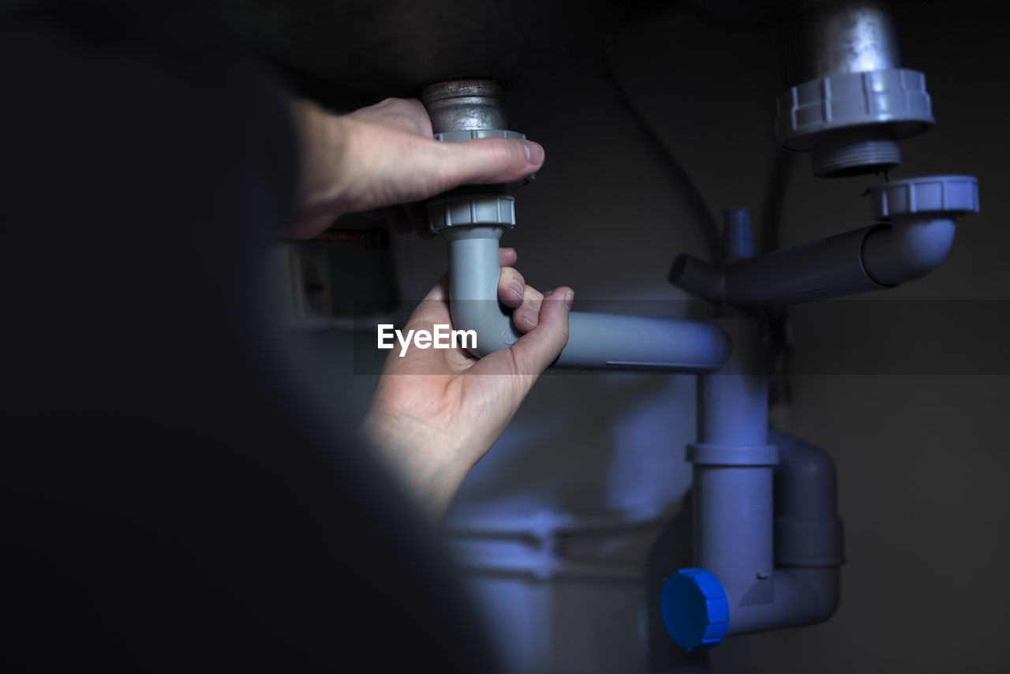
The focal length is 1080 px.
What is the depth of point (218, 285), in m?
0.386
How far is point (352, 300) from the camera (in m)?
0.919
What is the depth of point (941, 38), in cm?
80.5
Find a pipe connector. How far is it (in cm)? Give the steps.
Location: (846, 252)
Endpoints: (675, 285), (976, 206)
Apparent size = √((976 - 675)² + (285 - 206)²) = 311 px
Physical size ≈ 18.7 cm
Distance = focal length · physical size / apparent size = 1080 · 18.7 / 311 = 64.9 cm
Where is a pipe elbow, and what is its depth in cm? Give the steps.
Location: (907, 249)
Endpoints: (864, 267), (953, 230)
Apparent size = √((953 - 864)² + (267 - 230)²) = 96 px
Physical size ≈ 5.6 cm
Distance = focal length · physical size / apparent size = 1080 · 5.6 / 96 = 63.0 cm
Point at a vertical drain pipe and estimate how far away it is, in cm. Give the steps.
Location: (745, 503)
Endpoints: (738, 209), (753, 630)
Apparent size = √((753 - 738)² + (630 - 209)²) = 421 px
Physical size ≈ 30.5 cm
Distance = focal length · physical size / apparent size = 1080 · 30.5 / 421 = 78.2 cm
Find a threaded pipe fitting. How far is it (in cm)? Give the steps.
Location: (854, 158)
Endpoints: (810, 164), (900, 152)
Apparent size = √((900 - 810)² + (164 - 152)²) = 91 px
Physical size ≈ 5.1 cm
Distance = focal length · physical size / apparent size = 1080 · 5.1 / 91 = 60.5 cm
